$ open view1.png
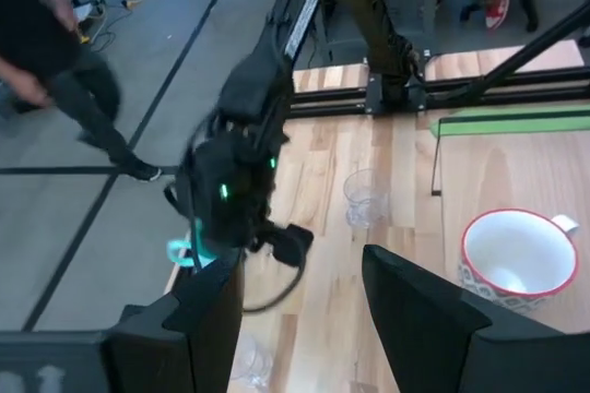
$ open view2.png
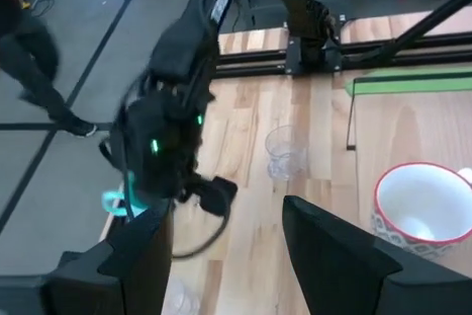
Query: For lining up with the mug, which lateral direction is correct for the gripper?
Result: Right
